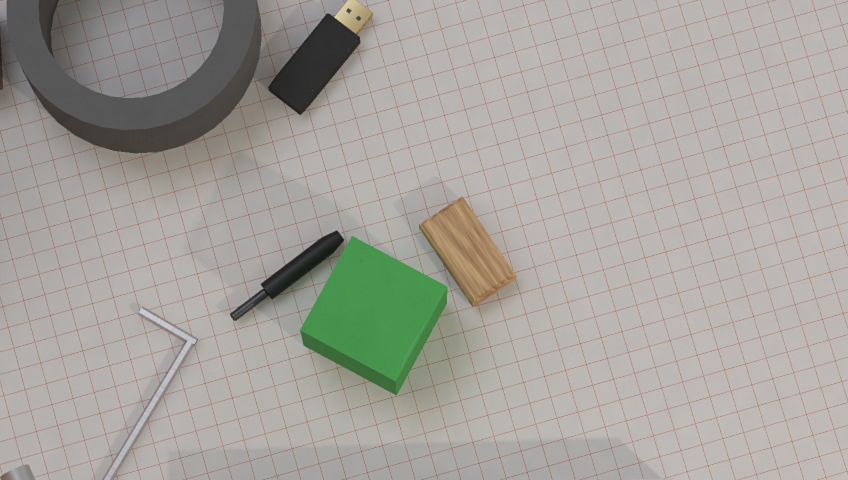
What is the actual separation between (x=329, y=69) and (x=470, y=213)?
0.09 m

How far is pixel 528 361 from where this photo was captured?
4.696ft

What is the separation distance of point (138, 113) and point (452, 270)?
0.477 feet

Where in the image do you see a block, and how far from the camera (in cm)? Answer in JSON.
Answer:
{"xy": [467, 251], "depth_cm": 142.7}

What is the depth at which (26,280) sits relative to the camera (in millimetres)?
1437

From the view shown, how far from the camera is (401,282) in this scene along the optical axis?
4.569ft

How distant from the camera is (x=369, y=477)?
1423mm

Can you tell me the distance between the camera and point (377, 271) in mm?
1393

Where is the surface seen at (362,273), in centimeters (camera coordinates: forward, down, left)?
(139.3, 1.4, 2.5)

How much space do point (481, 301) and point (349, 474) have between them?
0.09 metres

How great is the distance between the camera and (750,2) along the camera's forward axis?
4.784ft

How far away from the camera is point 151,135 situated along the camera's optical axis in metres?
1.41

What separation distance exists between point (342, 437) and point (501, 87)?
16.3 centimetres

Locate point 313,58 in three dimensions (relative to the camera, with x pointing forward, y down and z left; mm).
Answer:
(1445, -76, 46)

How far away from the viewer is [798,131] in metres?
1.45
